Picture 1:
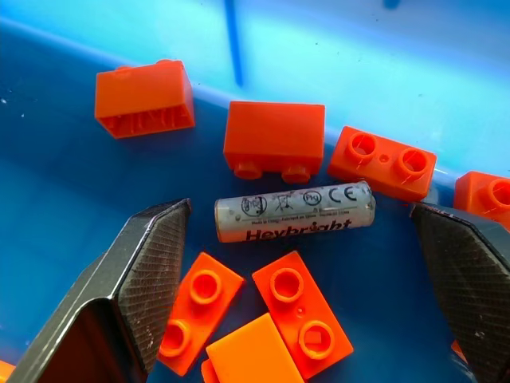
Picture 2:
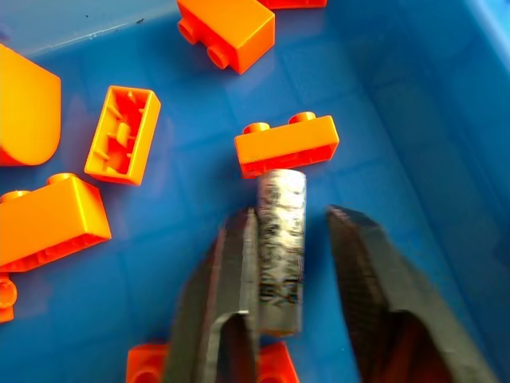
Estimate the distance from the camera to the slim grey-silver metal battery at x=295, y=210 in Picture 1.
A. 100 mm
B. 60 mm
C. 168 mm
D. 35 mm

A

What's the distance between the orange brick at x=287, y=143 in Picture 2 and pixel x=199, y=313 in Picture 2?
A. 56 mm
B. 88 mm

A

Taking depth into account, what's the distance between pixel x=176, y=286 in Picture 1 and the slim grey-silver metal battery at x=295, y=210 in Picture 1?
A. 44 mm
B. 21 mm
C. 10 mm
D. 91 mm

A

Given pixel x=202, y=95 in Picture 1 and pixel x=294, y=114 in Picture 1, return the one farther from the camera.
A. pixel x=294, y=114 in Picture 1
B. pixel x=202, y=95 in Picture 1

B

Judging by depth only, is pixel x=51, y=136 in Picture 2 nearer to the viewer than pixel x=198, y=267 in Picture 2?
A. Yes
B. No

B

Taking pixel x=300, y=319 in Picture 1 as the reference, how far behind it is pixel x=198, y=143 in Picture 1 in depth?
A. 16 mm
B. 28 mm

B

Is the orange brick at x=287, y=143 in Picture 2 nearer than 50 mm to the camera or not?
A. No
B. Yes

A

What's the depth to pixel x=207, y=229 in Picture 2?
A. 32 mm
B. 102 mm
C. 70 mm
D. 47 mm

B

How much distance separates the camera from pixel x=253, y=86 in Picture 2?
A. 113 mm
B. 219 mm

A

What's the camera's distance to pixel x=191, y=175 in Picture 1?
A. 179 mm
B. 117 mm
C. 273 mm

B

